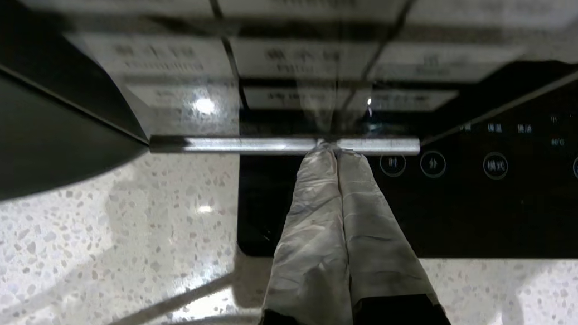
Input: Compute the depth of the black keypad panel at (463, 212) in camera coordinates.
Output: 6.4 inches
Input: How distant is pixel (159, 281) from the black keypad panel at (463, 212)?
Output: 5.5 inches
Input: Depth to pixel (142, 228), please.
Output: 6.5 inches
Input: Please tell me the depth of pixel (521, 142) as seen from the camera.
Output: 6.5 inches
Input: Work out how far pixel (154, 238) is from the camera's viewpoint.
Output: 6.4 inches
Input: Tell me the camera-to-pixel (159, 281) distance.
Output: 6.3 inches
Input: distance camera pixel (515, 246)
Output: 6.3 inches
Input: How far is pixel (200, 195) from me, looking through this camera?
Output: 6.6 inches
